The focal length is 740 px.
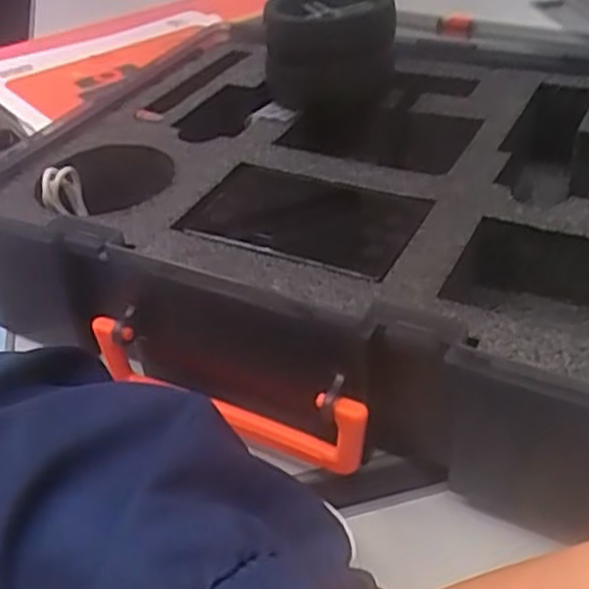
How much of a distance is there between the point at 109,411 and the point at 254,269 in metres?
0.084

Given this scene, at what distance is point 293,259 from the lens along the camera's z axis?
276 millimetres

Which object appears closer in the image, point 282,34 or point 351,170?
point 351,170

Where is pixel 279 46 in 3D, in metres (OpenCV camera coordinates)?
(-0.007, -0.126, 0.380)

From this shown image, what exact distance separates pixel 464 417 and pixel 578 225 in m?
0.090

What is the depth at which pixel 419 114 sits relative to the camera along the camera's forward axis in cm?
36.9

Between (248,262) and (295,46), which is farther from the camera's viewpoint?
(295,46)

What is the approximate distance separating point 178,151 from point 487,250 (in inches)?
6.12

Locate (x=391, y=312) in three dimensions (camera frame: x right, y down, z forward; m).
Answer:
(0.031, 0.006, 0.240)

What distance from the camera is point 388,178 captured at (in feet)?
1.036

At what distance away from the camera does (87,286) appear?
1.026 ft

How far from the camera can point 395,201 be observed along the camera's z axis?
30.2cm

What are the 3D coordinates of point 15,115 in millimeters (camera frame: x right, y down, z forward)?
(-199, -127, 529)

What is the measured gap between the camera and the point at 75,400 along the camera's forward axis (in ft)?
0.712

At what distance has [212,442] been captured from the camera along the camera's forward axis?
8.13 inches

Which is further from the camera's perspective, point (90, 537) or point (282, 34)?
point (282, 34)

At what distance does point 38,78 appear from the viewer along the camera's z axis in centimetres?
58.7

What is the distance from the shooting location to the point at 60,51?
0.630 metres

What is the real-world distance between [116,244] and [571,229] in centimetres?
17.1

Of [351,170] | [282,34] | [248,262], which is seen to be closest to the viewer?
[248,262]

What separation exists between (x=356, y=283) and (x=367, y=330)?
0.092ft

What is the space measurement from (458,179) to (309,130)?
0.311 feet

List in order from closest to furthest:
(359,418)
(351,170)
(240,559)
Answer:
(240,559) < (359,418) < (351,170)
